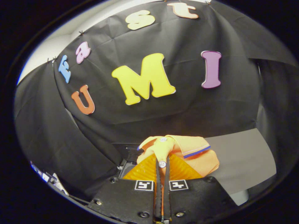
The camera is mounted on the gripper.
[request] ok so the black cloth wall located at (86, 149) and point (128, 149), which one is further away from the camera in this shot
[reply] the black cloth wall located at (86, 149)
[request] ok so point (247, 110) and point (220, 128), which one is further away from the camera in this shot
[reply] point (220, 128)
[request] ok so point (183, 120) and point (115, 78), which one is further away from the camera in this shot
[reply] point (183, 120)
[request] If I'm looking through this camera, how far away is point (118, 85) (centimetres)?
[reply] approx. 60.7 centimetres
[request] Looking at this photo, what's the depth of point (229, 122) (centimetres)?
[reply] approx. 55.9 centimetres
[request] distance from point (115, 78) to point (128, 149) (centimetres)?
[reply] approx. 48.2 centimetres
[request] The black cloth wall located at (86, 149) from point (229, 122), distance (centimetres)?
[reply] approx. 148.3 centimetres
